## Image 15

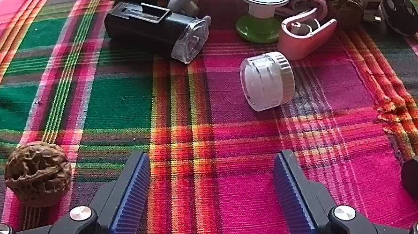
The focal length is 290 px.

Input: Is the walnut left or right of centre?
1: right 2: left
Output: 1: right
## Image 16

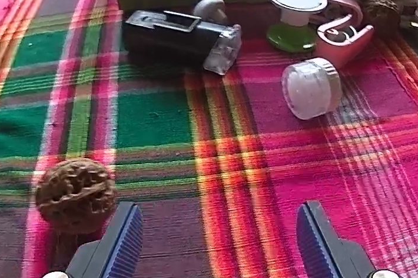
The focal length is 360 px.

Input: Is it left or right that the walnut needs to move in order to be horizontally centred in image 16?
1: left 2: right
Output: 1: left
